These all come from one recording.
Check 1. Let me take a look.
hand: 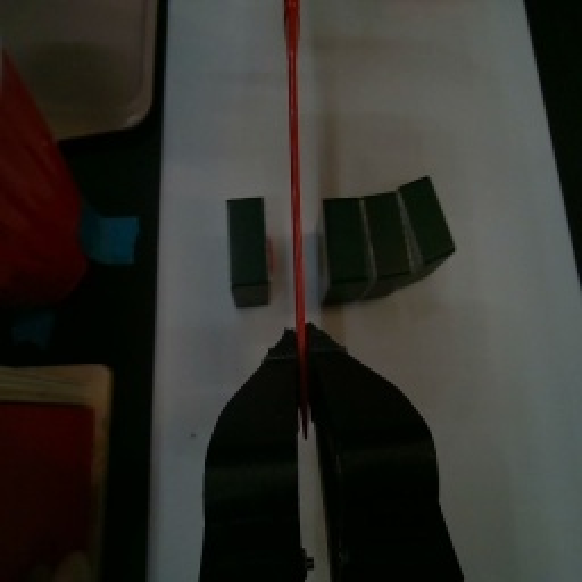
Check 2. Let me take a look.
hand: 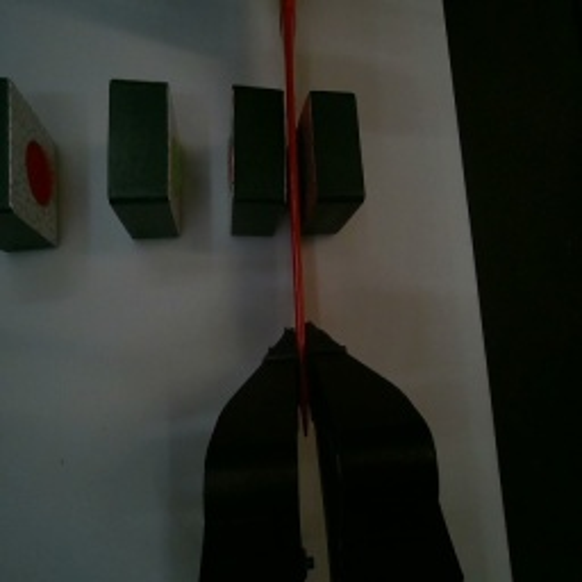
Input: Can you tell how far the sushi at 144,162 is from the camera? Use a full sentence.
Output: Looking through the camera, the sushi at 144,162 is about 11.7 centimetres away.
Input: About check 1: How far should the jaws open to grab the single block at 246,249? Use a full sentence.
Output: The width across the single block at 246,249 works out to 1.7 centimetres.
